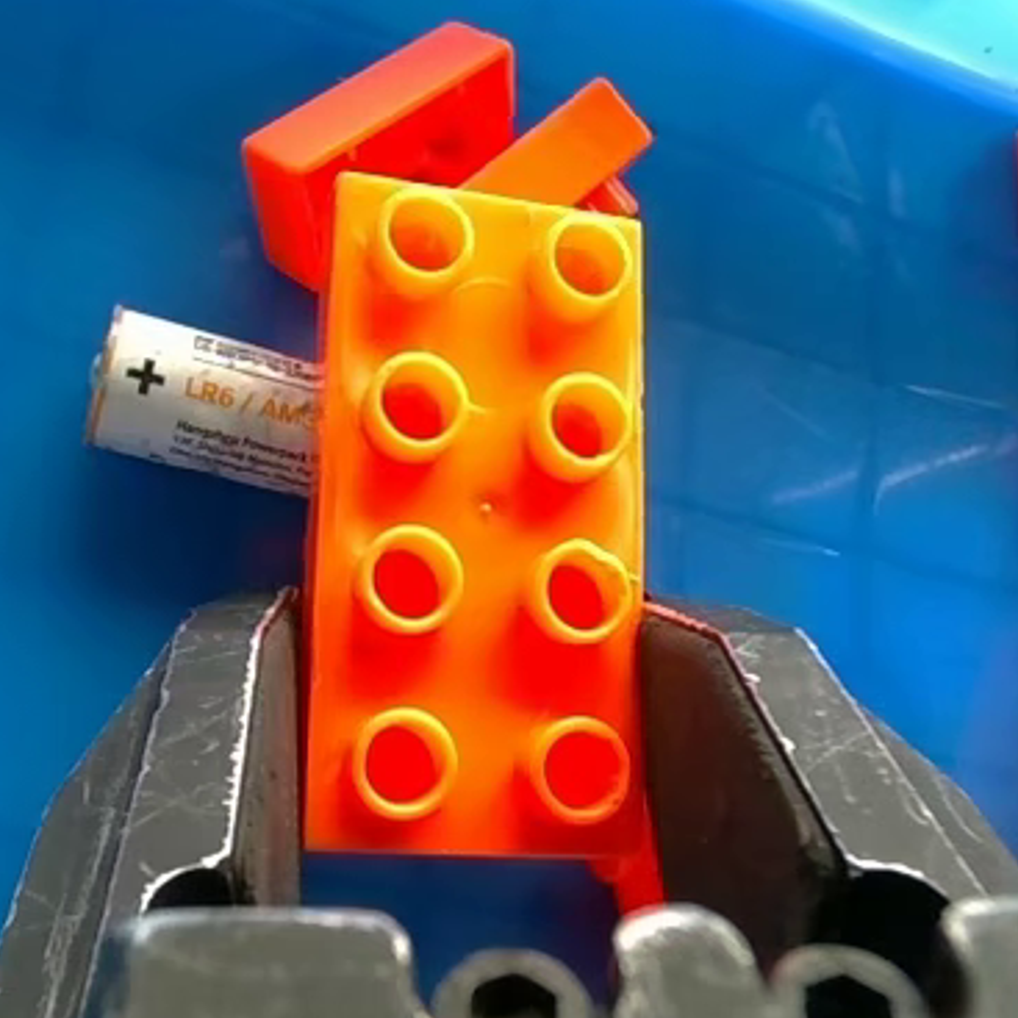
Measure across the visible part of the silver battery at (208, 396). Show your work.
Real size ≈ 1.4 cm
Edge pixels: (192, 467), (223, 337)
Apparent size = √((223 - 192)² + (467 - 337)²) = 134 px
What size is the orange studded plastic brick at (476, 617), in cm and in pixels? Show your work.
Real size ≈ 5.8 cm
Edge pixels: (473, 852), (482, 195)
Apparent size = √((482 - 473)² + (852 - 195)²) = 657 px
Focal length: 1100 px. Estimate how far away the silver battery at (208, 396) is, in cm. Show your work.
Depth = focal length × real size / apparent size = 1100 × 1.4 / 134 = 11.5 cm
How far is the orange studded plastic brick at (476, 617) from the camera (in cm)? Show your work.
Depth = focal length × real size / apparent size = 1100 × 5.8 / 657 = 9.7 cm
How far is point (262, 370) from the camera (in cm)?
11.3
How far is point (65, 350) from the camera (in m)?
0.12
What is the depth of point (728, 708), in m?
0.08
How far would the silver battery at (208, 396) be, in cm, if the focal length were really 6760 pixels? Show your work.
Depth = focal length × real size / apparent size = 6760 × 1.4 / 134 = 70.6 cm
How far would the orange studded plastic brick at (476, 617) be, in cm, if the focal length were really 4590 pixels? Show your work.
Depth = focal length × real size / apparent size = 4590 × 5.8 / 657 = 40.5 cm
